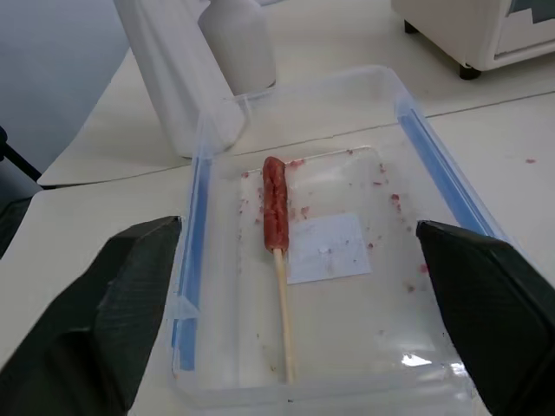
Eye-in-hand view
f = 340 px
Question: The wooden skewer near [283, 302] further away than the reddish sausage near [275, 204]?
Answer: No

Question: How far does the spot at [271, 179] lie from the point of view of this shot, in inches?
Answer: 10.7 in

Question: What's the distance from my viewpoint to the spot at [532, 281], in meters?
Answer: 0.061 m

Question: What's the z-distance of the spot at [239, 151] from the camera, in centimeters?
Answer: 31.6 cm

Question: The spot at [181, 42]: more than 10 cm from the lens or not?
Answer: Yes

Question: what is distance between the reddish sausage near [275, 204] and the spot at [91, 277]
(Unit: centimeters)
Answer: 19.4 cm

